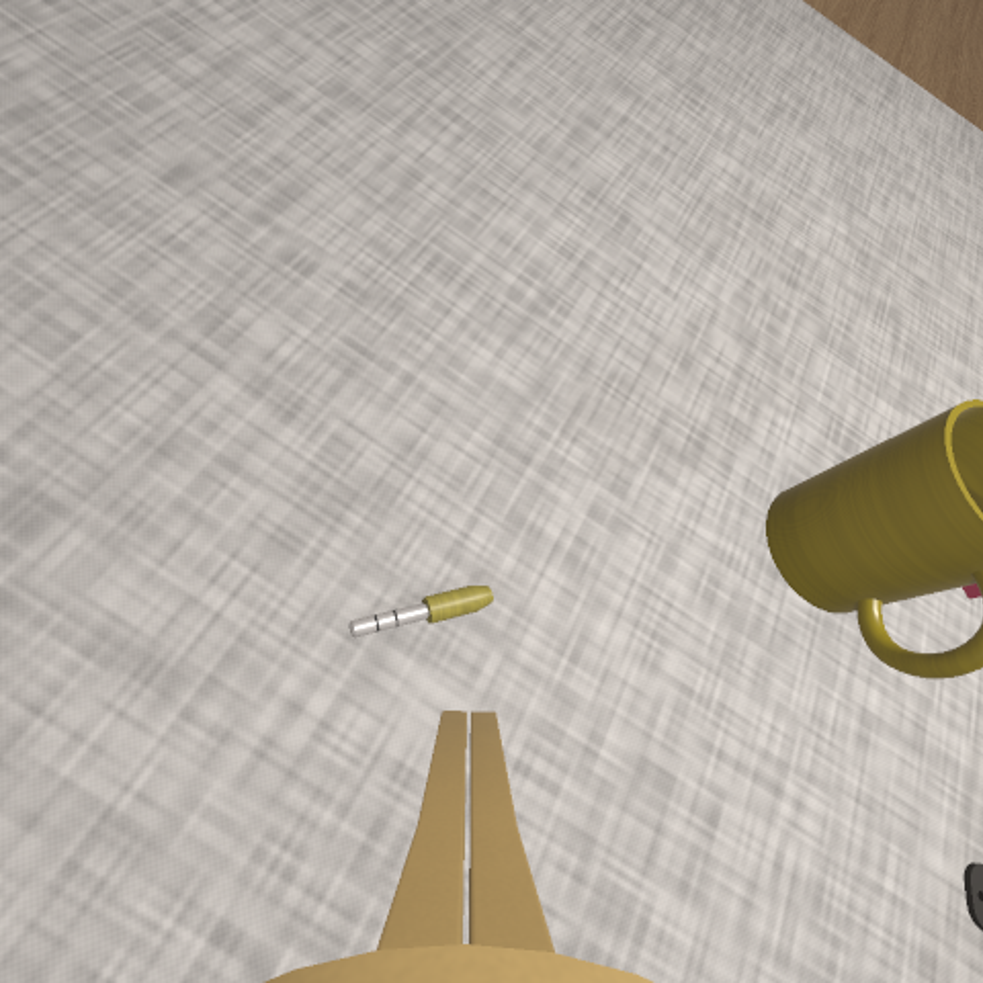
Q1. In the left-right direction, how far is the mug from the fingers in mm? Use signs: + is left.
A1. -177

Q2. Estimate the left/right move needed to align the gripper with the plug. Report lengths in mm. Positive means left.
A2. +17

Q3. Describe the move, relative to the hand, that would put the fingertips at the surface at (723, 887). Report lengths in mm. Positive means left and down and forward.
A3. -98, +113, +89

Q4. Align with the surface at (562, 902): left or right?
A4. right

Q5. Where is the surface at (87, 418) relative to my fingertips, in my own frame in mm? Positive means left and down and forward.
A5. +146, -68, +103

